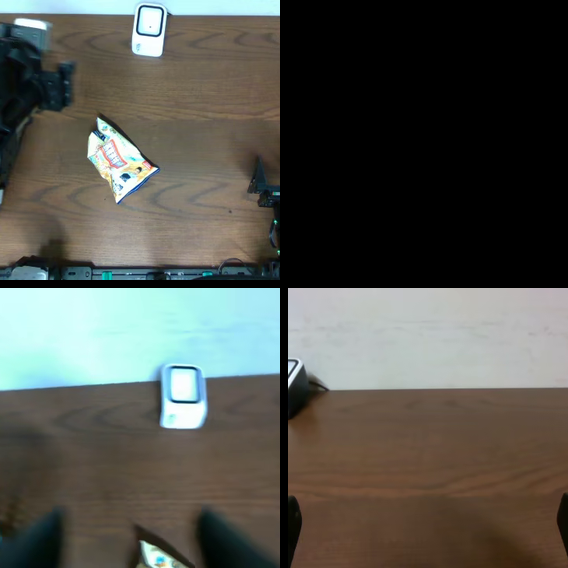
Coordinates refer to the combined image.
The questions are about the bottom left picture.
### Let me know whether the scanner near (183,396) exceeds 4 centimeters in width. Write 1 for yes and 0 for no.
1

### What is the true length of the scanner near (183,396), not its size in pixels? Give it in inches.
Around 5.3 inches.

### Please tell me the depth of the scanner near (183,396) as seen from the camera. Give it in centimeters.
Around 51.9 centimeters.

